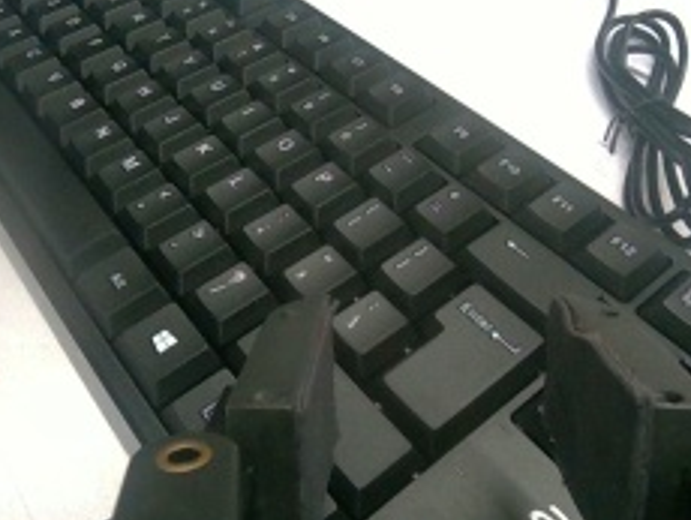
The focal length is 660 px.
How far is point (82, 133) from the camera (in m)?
0.196
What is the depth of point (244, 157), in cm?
18.9
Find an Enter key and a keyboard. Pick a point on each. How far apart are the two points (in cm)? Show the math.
Enter key: pixel (476, 365), depth ≈ 14.0 cm
Keyboard: pixel (223, 163), depth ≈ 18.3 cm
Gap in the image plane ≈ 8.3 cm
Depth gap = 18.3 - 14.0 = 4.3 cm
Total distance = √(gap in the image plane² + depth gap²) = √(8.3² + 4.3²) = 9.3 cm
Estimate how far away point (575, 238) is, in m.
0.162
